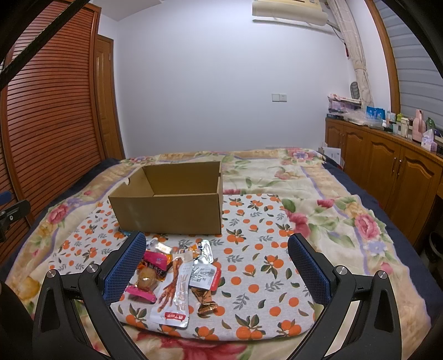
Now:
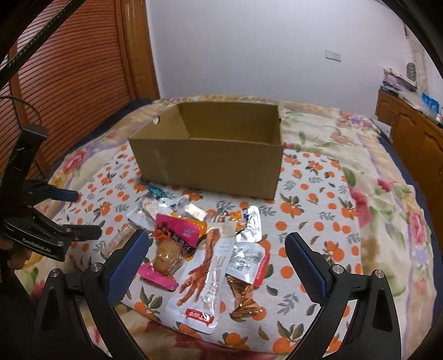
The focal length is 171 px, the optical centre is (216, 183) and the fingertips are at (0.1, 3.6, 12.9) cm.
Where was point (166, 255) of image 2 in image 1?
[146, 277]
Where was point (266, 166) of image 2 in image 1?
[211, 210]
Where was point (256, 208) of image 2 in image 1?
[207, 241]
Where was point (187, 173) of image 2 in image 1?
[154, 221]
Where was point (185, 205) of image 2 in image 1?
[155, 244]
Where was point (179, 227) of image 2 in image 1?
[153, 258]
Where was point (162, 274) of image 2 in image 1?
[145, 290]
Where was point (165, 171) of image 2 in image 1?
[138, 222]
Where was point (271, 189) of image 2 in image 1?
[217, 226]
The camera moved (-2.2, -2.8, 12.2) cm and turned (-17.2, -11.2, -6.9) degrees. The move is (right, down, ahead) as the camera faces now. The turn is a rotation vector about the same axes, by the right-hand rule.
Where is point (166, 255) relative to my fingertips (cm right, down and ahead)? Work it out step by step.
In image 1: (146, 277)
Lens distortion: too large to triangulate
Depth by eye: about 22.4 cm
Right of the camera: about -7.2 cm
Down from the camera: about 10.4 cm
Offset = (right, down, depth) - fingertips = (-7.2, 10.4, 22.4) - (0.1, 3.6, 12.9) = (-7.3, 6.8, 9.5) cm
Between the fingers? no
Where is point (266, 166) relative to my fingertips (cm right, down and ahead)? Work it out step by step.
In image 1: (211, 210)
Lens distortion: too large to triangulate
Depth by eye: about 27.7 cm
Right of the camera: about 8.4 cm
Down from the camera: about -2.8 cm
Offset = (right, down, depth) - fingertips = (8.4, -2.8, 27.7) - (0.1, 3.6, 12.9) = (8.3, -6.4, 14.8) cm
Between the fingers? no
